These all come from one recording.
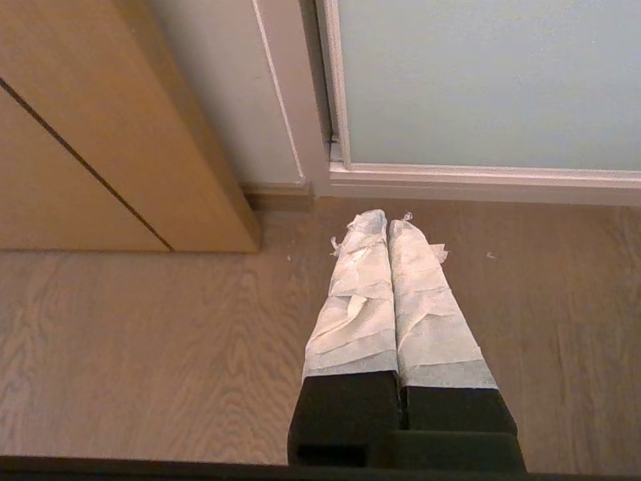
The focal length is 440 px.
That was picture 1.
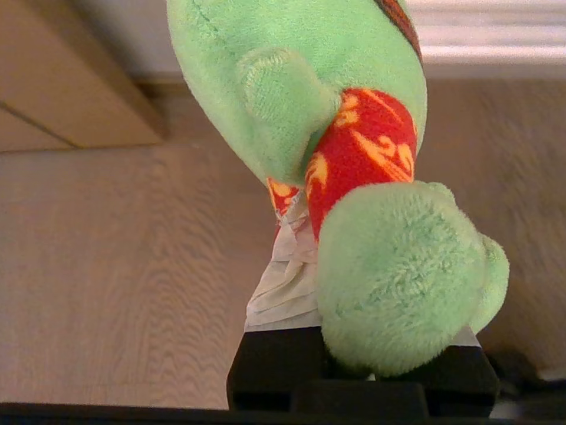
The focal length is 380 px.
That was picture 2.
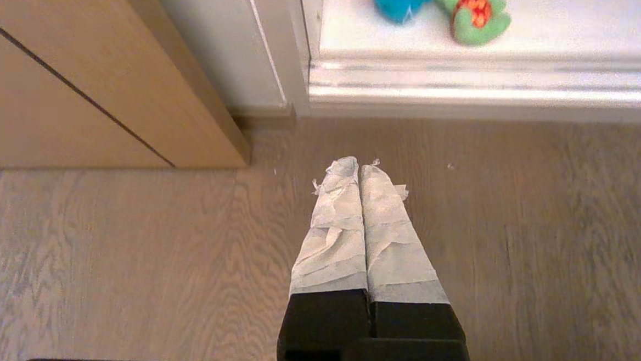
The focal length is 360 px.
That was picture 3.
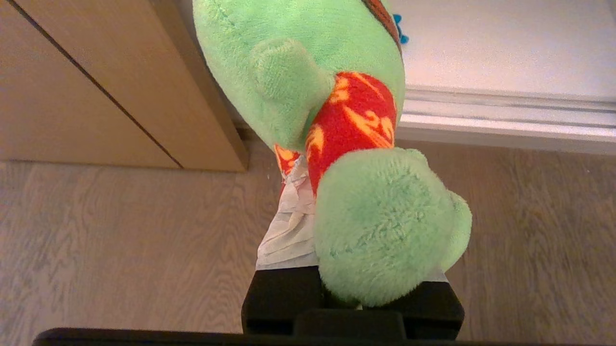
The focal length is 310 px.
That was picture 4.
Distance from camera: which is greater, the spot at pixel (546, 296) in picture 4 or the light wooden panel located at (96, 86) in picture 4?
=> spot at pixel (546, 296) in picture 4
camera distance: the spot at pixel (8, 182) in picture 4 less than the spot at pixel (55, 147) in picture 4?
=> nope
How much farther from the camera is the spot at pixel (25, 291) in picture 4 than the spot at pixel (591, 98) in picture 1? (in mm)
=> 130
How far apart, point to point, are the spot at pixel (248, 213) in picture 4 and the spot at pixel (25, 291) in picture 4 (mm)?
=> 536
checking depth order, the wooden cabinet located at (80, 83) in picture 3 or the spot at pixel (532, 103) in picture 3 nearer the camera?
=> wooden cabinet located at (80, 83) in picture 3
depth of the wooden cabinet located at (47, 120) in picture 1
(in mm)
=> 487
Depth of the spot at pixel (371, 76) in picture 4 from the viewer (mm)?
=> 148
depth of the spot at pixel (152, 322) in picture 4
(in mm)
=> 648
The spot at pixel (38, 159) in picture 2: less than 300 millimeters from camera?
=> nope
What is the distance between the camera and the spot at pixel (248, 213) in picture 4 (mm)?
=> 752
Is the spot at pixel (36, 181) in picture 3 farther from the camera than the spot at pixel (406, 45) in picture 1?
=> yep
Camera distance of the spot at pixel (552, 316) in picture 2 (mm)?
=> 695
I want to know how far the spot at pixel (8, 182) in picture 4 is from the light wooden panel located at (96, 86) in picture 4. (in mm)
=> 592
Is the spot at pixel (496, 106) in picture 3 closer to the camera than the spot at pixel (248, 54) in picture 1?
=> nope
